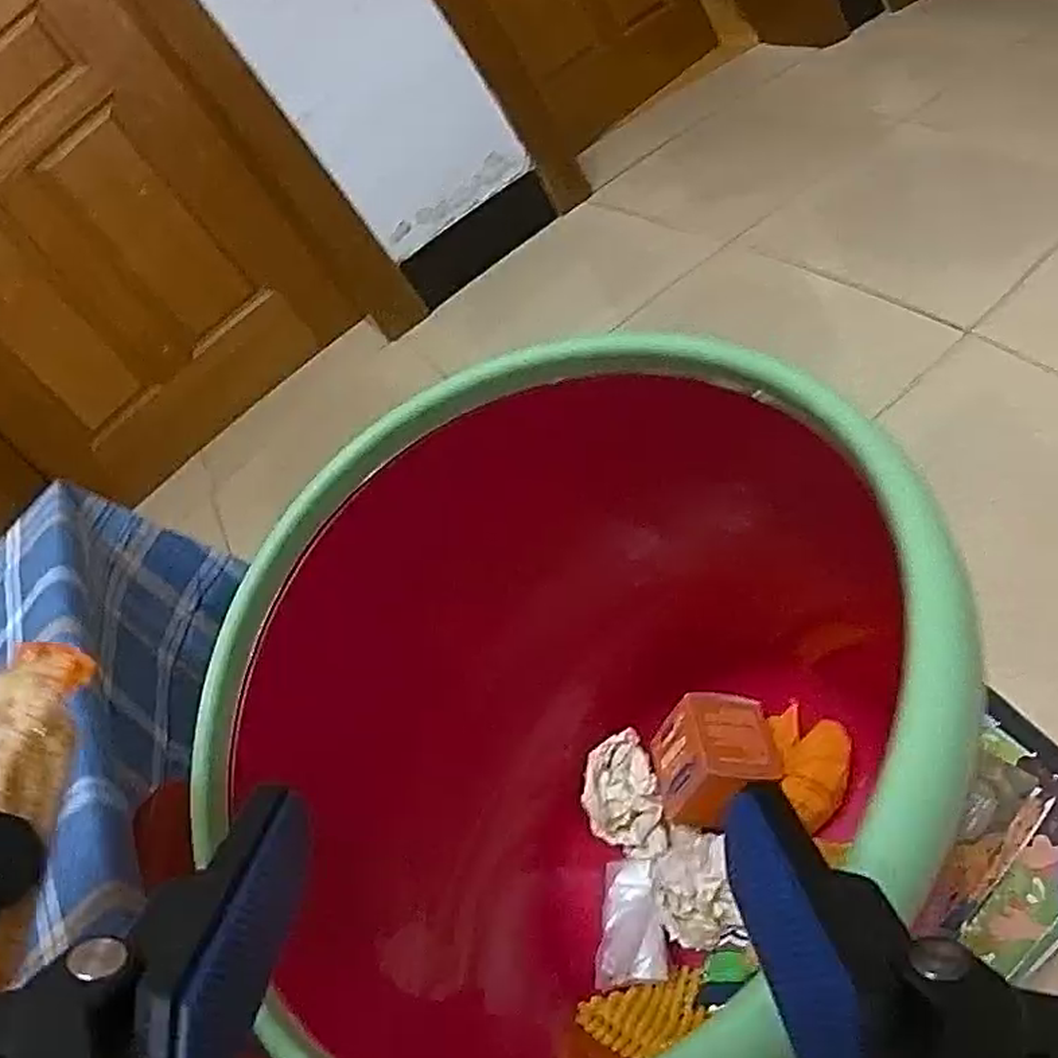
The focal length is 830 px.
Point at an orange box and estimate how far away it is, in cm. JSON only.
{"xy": [715, 747], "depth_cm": 37.8}
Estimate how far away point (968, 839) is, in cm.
34.4
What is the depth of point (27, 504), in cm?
153.3
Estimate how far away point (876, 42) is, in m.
1.54
